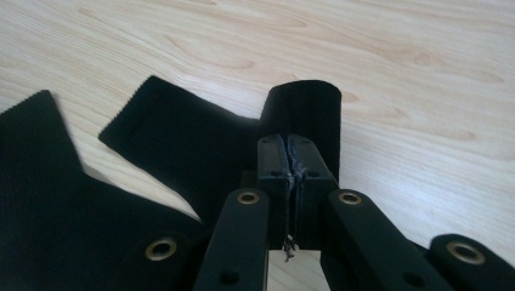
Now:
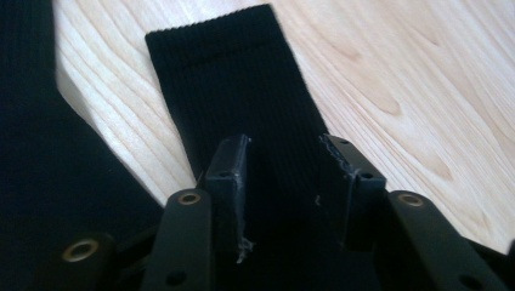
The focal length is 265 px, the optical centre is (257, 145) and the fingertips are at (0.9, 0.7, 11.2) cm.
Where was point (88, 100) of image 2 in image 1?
[101, 173]
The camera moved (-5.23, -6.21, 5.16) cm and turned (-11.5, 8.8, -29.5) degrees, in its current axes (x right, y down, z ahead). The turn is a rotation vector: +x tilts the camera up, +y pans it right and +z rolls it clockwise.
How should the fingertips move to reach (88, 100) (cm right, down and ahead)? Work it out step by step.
Match in image 1: (101, 173)
Lens distortion: small
With the camera's turn undone = (101, 173) rotated by (11.5, -8.8, 29.5) degrees = (58, 18)
Shift in y = 18 - 100 = -82 px
Pixels from centre = 18 - 145 = -127 px
Depth = (focal length * move down - pixels from centre * move ahead) / shift = (265 * (-6.21) - (-127) * 5.16) / (-82) = (-1645.65 - (-655.32)) / (-82) = -990.33 / (-82) = 12.1 cm
Right of the camera = (x - centre x) * depth / focal length = (88 - 257) * 12.1 / 265 = -7.7 cm
Down from the camera = (y - centre y) * depth / focal length = (100 - 145) * 12.1 / 265 = -2.1 cm
Offset = (right, down, depth) - fingertips = (-7.7, -2.1, 12.1) - (0.9, 0.7, 11.2) = (-8.6, -2.8, 0.9) cm
Between the fingers? no
